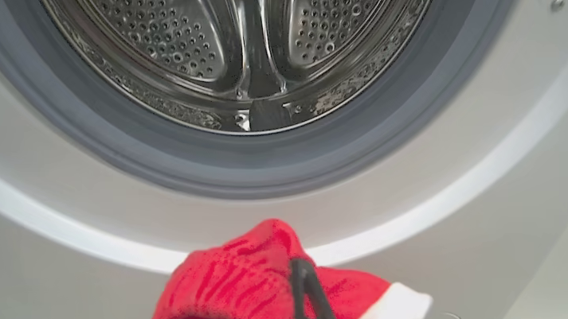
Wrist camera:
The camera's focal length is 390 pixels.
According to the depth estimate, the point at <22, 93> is 247 mm from the camera.
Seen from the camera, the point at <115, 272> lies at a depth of 326 mm.
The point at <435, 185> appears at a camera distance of 321 mm.
